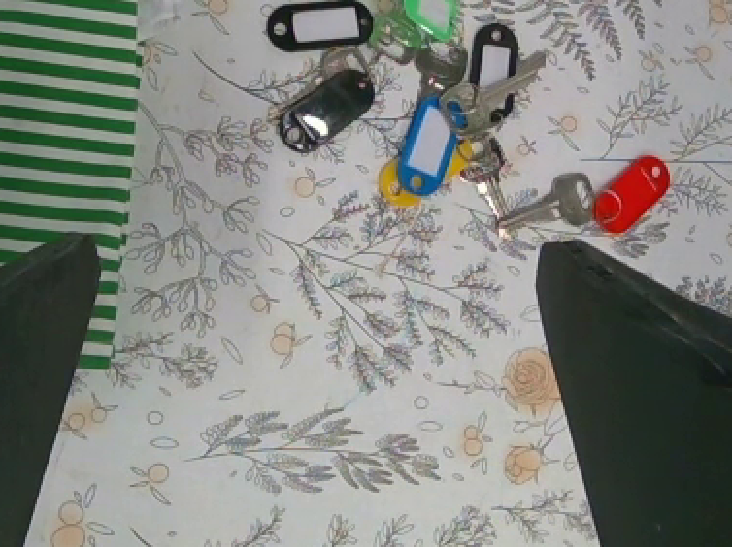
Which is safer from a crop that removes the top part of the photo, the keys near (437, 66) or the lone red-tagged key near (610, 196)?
The lone red-tagged key.
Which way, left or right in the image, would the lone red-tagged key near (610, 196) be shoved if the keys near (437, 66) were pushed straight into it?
Right.
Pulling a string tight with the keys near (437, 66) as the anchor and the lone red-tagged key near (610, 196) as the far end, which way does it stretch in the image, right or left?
Right.
